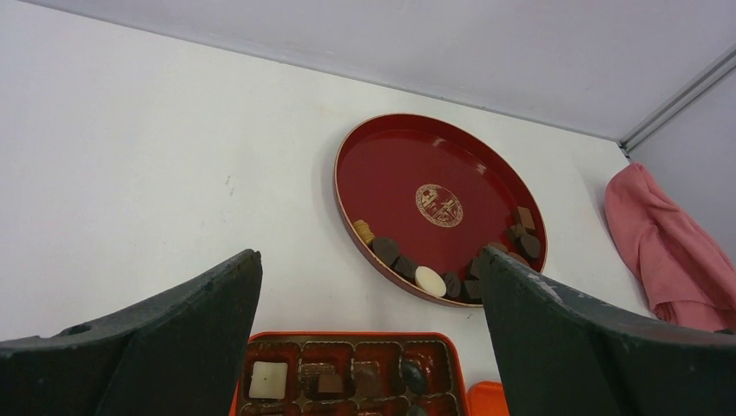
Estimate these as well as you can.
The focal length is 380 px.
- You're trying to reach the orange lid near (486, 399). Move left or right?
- right
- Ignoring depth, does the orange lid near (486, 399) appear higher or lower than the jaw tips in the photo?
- lower
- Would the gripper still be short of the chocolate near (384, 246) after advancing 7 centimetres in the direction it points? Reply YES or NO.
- YES
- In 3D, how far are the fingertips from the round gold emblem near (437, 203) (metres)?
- approximately 0.364 metres
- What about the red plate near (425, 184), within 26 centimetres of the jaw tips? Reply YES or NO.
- NO
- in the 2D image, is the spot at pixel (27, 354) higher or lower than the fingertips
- lower
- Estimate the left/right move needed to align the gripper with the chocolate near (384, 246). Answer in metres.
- 0.015 metres to the right
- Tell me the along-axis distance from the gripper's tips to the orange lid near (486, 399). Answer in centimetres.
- approximately 0.8 centimetres
